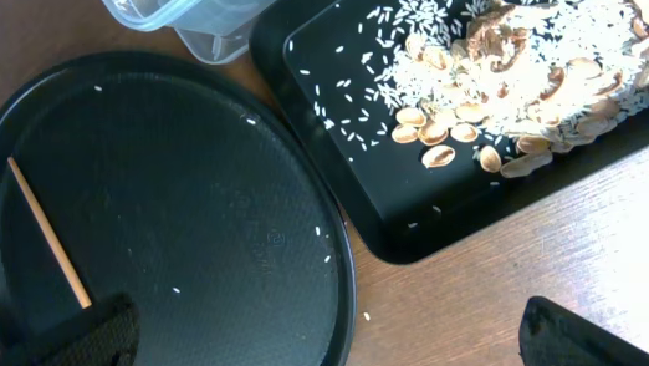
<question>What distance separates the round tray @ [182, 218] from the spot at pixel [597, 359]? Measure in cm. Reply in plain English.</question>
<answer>Measured in 3D, the distance from the round tray @ [182, 218] to the spot at pixel [597, 359] is 31.4 centimetres.</answer>
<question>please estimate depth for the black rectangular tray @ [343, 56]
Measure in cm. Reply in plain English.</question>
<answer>The scene depth at the black rectangular tray @ [343, 56] is 28.3 centimetres.</answer>
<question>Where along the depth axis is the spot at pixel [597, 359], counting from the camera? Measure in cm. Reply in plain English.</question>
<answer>Judging by eye, the spot at pixel [597, 359] is 6.9 centimetres from the camera.</answer>
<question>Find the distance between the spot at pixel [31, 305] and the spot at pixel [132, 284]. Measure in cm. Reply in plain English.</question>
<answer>The real-world distance between the spot at pixel [31, 305] and the spot at pixel [132, 284] is approximately 12.1 centimetres.</answer>
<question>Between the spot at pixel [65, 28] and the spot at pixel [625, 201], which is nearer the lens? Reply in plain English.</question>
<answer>When the spot at pixel [625, 201] and the spot at pixel [65, 28] are compared by distance to the camera, the closer is the spot at pixel [625, 201].</answer>
